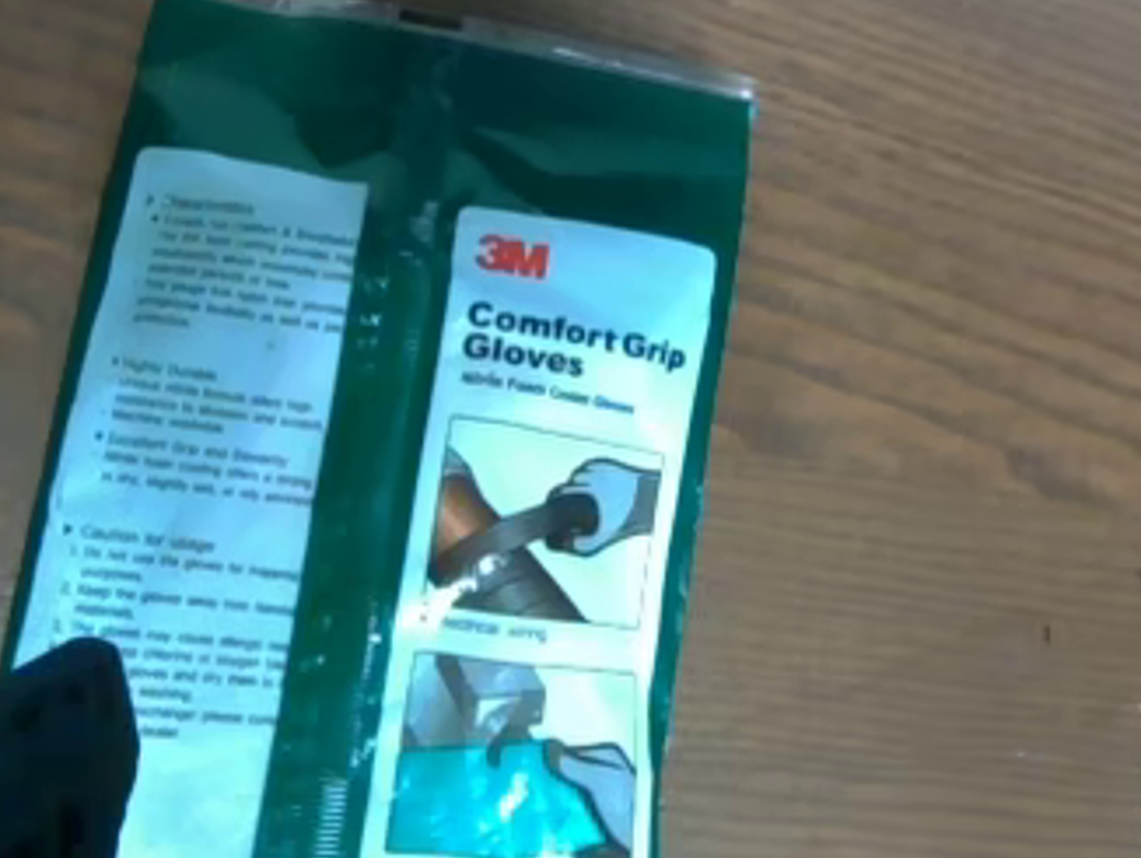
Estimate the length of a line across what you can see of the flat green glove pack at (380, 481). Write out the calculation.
Real size ≈ 13.5 cm
Endpoints: (49, 440), (698, 522)
Size in the image = √((698 − 49)² + (522 − 440)²) = 654 px
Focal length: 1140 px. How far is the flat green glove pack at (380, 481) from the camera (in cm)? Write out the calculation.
Distance = focal length × real size / size in the image = 1140 × 13.5 / 654 = 23.5 cm
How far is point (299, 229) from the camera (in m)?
0.239
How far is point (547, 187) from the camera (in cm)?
25.3
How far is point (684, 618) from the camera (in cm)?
27.0
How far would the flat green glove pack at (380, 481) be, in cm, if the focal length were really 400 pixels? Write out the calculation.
Distance = focal length × real size / size in the image = 400 × 13.5 / 654 = 8.3 cm
